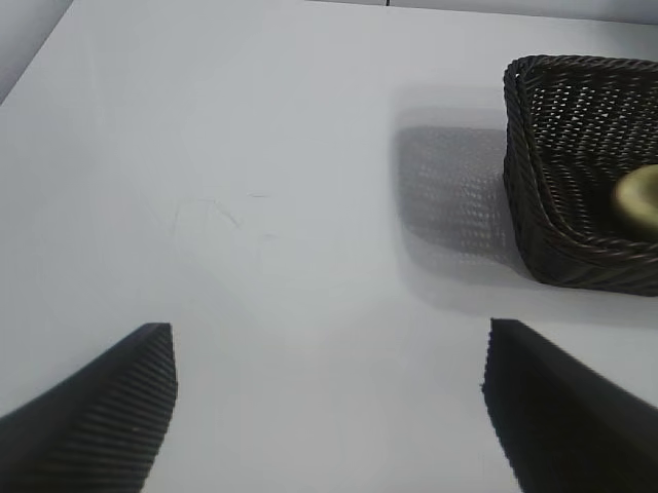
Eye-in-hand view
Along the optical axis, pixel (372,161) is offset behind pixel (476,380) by 0.13 metres.
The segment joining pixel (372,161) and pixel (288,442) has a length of 0.26 metres.
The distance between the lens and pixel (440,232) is 0.45 metres.
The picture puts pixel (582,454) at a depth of 0.09 metres.
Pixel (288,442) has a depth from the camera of 0.33 metres.
